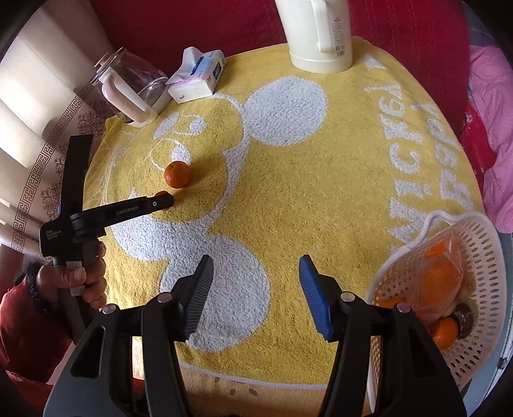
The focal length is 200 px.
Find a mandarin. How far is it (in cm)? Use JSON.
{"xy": [177, 174], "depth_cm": 25.4}
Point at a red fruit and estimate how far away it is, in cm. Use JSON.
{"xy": [162, 193], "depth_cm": 25.1}
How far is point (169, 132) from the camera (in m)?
0.329
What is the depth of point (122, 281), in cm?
25.9
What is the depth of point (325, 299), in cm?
7.9
